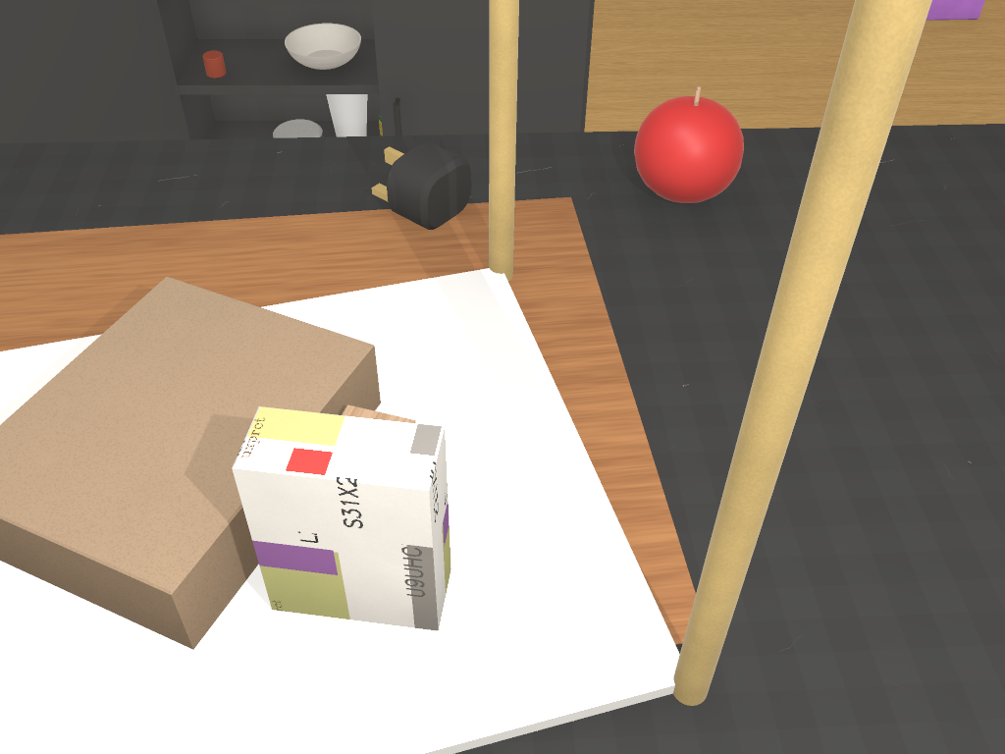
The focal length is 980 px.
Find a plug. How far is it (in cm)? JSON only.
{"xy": [426, 185], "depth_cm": 51.6}
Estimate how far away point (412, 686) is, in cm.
34.1
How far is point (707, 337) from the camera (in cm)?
48.2
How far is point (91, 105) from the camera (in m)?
1.45
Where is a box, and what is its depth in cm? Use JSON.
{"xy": [162, 453], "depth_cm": 36.8}
